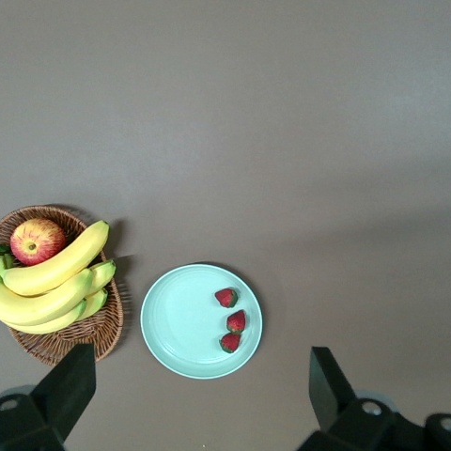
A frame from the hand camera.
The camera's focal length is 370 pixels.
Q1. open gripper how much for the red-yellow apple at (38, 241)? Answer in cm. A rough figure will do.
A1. 8

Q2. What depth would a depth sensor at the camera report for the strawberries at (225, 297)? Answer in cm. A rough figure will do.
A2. 59

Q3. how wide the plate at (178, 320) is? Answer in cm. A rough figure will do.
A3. 20

